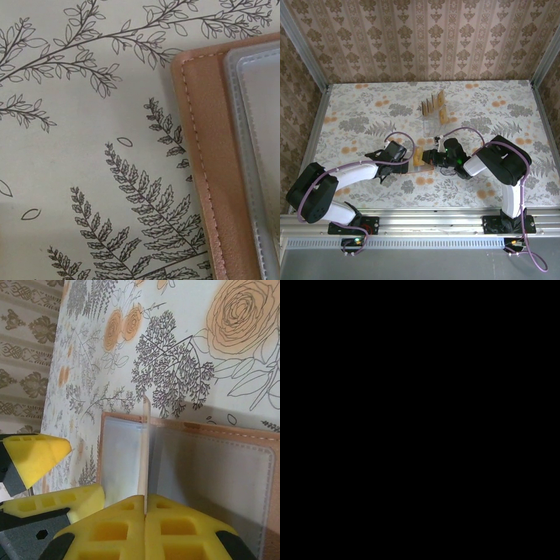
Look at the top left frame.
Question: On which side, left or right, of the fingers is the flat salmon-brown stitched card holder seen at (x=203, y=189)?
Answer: right

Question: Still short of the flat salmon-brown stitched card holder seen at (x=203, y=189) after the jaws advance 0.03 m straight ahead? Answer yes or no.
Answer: no

